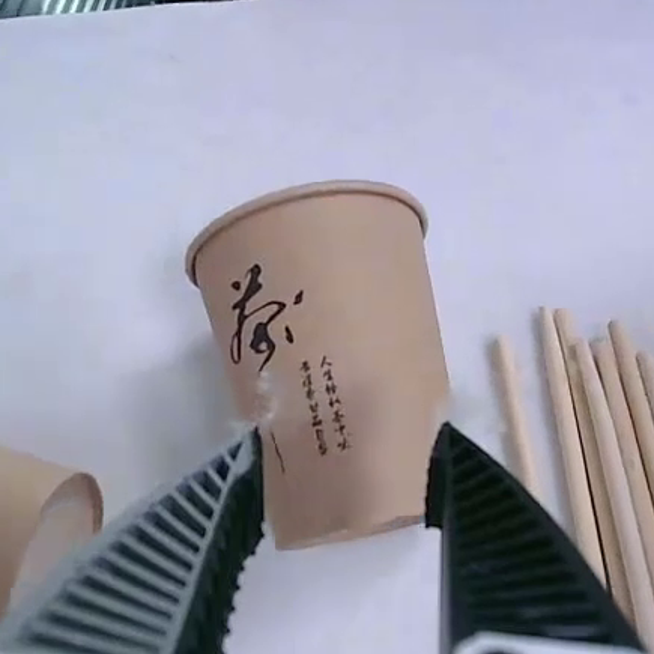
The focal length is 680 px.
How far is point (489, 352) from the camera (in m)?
0.230
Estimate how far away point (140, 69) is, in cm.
33.1
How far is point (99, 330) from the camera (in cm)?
26.3
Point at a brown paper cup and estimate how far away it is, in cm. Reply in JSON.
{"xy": [310, 274], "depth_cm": 18.1}
